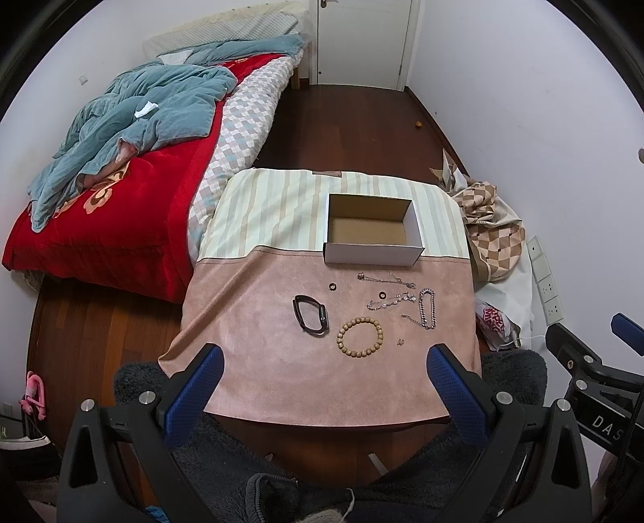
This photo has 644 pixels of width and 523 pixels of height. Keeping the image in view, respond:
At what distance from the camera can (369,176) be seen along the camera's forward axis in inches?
22.72

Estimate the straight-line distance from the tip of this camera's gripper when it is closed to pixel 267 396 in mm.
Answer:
293

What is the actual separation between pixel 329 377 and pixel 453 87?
1.750m

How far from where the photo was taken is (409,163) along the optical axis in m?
1.298

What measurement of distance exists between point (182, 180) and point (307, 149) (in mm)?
994

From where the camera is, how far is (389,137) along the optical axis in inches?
55.79

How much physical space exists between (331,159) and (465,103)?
913mm

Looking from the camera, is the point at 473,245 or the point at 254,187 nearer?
the point at 254,187

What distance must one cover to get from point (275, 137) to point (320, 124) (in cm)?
33.8

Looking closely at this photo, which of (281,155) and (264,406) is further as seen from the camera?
(281,155)

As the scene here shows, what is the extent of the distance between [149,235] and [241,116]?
52.6 cm

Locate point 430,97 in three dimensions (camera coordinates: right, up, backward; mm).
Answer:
(834, 1379, -1437)

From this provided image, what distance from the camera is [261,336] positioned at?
0.400 metres

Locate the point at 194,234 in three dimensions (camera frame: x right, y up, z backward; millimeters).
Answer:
(-285, 84, -486)

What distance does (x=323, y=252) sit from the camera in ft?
1.431

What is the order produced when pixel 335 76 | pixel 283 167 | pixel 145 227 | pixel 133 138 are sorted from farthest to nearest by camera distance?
pixel 335 76 → pixel 283 167 → pixel 133 138 → pixel 145 227

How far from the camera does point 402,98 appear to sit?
1.772m

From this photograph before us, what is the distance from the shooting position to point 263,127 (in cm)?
72.6

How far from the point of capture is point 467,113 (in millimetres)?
1034

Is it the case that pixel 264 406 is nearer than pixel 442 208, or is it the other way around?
pixel 264 406

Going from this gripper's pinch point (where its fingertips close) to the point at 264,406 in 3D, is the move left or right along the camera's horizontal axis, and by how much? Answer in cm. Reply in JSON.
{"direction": "left", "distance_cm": 9.4}

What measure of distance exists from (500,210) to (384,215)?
2.282 ft

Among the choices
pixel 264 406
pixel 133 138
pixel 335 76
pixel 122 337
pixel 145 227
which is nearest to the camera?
pixel 264 406

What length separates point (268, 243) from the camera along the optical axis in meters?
0.461

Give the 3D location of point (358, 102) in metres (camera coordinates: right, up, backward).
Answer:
(0.284, 1.408, -1.669)

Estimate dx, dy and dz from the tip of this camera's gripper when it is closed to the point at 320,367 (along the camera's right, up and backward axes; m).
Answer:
(-0.005, -0.119, -0.250)

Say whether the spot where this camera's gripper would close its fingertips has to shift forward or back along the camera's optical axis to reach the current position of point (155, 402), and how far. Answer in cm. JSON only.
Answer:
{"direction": "back", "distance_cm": 6.8}
